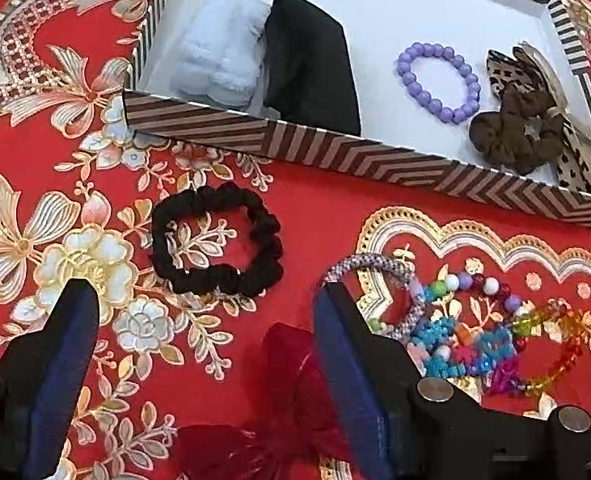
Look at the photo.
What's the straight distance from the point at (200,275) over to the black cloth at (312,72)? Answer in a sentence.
The black cloth at (312,72) lies at a distance from the point at (200,275) of about 120 mm.
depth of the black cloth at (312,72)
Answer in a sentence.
The distance from the camera to the black cloth at (312,72) is 255 mm.
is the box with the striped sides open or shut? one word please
open
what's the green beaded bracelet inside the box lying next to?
the beaded bracelet in the box is actually purple, and it's next to a brown scrunchie.
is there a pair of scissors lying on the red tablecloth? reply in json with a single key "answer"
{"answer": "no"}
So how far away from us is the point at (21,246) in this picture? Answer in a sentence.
Looking through the camera, the point at (21,246) is about 229 mm away.
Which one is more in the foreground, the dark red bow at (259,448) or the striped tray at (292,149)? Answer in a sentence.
Of the striped tray at (292,149) and the dark red bow at (259,448), the one nearer the lens is the dark red bow.
